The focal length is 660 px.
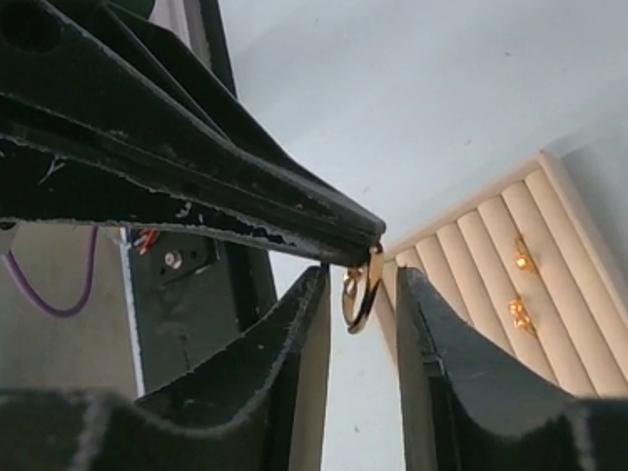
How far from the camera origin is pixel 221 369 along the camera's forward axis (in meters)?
0.09

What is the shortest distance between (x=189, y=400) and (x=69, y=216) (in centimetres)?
5.7

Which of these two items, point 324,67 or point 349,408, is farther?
point 324,67

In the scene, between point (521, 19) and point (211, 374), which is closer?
point (211, 374)

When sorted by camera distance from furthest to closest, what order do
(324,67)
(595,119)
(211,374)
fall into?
1. (324,67)
2. (595,119)
3. (211,374)

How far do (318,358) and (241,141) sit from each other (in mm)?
63

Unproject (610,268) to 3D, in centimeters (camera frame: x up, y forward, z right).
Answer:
(-1.6, 30.8, 14.4)

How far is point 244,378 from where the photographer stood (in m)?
0.09

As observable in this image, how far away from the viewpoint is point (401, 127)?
416mm

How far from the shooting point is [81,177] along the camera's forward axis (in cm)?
11.8

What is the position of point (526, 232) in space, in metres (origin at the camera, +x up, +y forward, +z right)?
(0.001, 0.339, 0.113)

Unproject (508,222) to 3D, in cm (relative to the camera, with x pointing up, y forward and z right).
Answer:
(0.7, 34.7, 10.5)

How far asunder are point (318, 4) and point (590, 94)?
222 mm

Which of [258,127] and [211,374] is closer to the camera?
[211,374]

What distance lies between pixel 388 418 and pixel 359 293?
0.28 m

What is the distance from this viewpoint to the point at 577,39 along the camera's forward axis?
1.129 ft

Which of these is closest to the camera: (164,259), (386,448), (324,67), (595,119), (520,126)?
(595,119)

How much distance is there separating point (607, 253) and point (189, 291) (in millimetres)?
327

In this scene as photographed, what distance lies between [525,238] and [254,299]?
0.761 ft

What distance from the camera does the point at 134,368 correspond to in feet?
1.88

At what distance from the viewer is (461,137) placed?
387 millimetres

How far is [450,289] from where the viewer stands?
0.37 m

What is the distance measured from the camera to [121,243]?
23.77 inches
